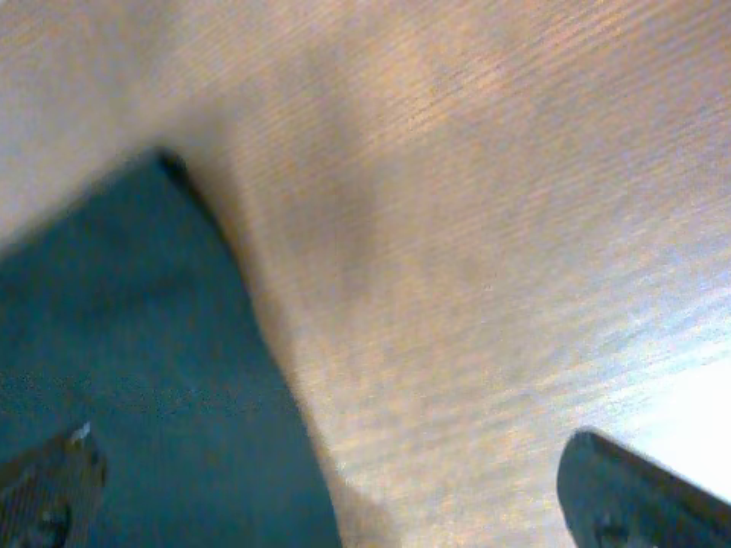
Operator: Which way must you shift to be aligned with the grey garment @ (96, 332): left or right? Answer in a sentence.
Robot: Relative to the end effector, the grey garment @ (96, 332) falls on the left.
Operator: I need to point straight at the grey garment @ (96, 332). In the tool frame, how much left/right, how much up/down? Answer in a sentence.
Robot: The sideways and vertical offset from the gripper's axis to the grey garment @ (96, 332) is 10.0 cm to the left and 3.9 cm down.
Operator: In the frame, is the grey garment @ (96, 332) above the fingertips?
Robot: Yes.
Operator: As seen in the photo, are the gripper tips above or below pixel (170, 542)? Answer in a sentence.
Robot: The gripper tips appear above pixel (170, 542) in the photo.
